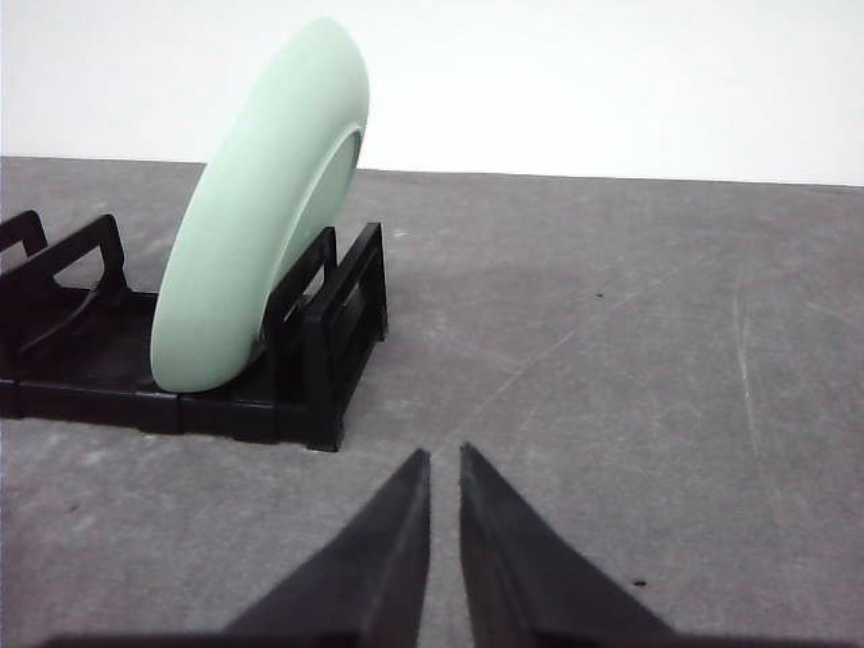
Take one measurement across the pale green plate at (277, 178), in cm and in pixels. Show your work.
Physical size ≈ 17.5 cm
Edge pixels: (157, 383), (356, 49)
Apparent size = √((356 − 157)² + (383 − 49)²) = 389 px
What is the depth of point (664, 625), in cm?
6.9
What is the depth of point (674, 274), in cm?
48.3
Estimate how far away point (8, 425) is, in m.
0.325
